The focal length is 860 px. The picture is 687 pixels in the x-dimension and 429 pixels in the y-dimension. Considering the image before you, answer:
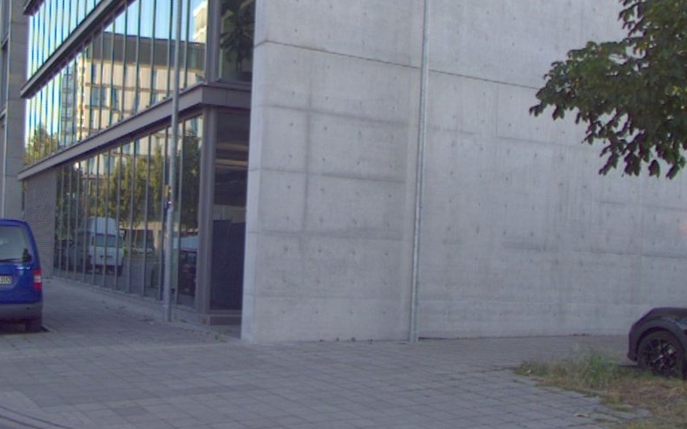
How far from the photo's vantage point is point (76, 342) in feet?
36.2

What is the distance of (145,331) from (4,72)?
30602mm

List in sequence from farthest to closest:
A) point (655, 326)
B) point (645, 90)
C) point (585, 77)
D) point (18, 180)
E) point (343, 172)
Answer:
point (18, 180) > point (343, 172) > point (655, 326) > point (585, 77) > point (645, 90)

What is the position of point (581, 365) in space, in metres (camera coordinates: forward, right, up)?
(10.73, 2.80, -1.76)

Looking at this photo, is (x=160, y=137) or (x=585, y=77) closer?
(x=585, y=77)

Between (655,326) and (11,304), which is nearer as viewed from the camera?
(655,326)

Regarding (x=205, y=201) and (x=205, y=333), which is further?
(x=205, y=201)

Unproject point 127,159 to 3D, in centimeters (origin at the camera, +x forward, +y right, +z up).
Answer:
(1976, -510, 124)

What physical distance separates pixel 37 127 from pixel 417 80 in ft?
73.3

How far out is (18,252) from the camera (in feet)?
42.1

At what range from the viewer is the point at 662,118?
9.42 m

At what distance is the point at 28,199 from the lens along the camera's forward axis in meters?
33.0

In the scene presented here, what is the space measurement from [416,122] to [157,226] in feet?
20.9

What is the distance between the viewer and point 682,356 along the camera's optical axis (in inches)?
443

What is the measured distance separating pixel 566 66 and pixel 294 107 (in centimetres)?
418

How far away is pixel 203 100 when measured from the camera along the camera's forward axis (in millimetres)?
15756

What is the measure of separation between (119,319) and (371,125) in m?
5.14

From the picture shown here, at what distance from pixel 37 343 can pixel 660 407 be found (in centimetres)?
733

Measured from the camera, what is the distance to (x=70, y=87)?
26.6 meters

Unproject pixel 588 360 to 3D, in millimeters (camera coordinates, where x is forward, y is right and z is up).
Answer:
(10811, 2901, -1705)

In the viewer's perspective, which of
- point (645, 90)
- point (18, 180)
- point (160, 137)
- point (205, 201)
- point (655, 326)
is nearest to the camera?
point (645, 90)

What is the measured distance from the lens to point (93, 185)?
23.1 metres

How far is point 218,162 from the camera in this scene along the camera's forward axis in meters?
18.6
